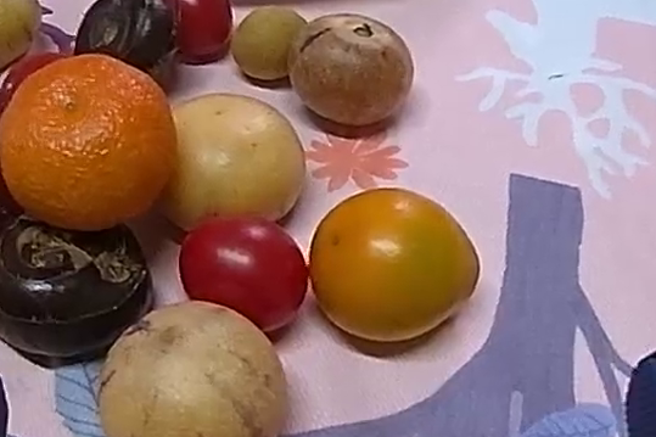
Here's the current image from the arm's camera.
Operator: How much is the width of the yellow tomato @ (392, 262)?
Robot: 39 millimetres.
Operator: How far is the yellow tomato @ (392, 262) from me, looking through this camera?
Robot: 173 millimetres.
